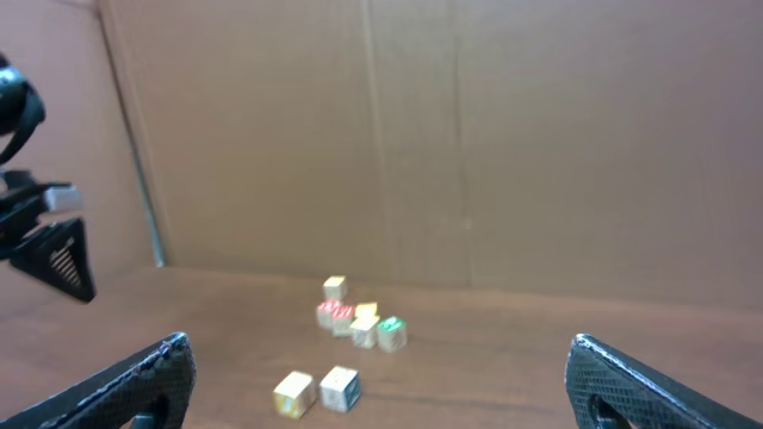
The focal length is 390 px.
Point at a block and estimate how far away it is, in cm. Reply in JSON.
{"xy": [340, 385], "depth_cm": 40.8}
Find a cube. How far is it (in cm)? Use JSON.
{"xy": [390, 329], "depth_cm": 50.4}
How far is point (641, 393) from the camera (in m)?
0.069
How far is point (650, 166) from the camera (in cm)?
50.3
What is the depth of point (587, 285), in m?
0.576
